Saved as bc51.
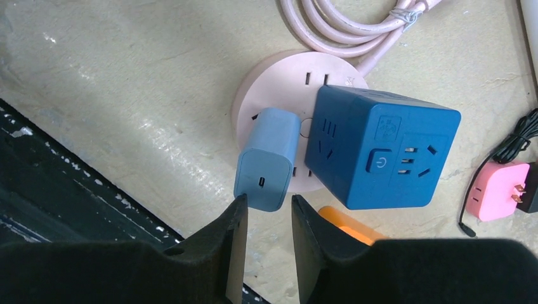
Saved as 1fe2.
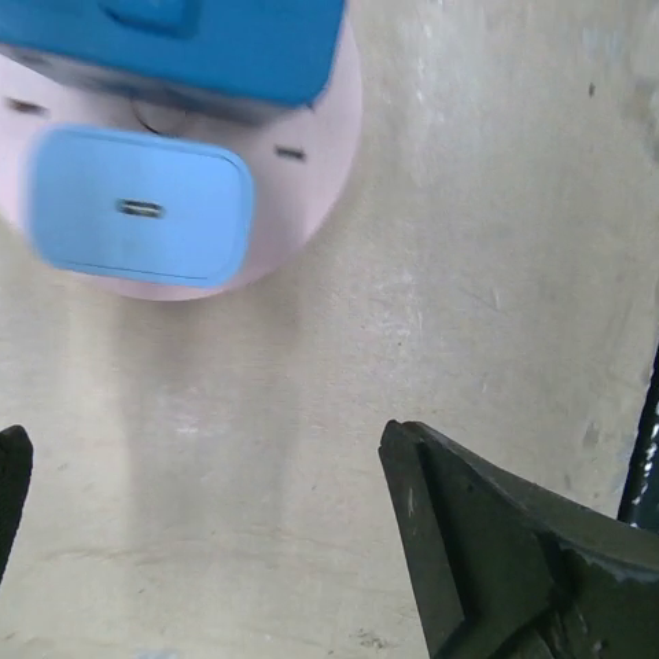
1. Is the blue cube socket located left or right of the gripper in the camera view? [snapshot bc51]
Right
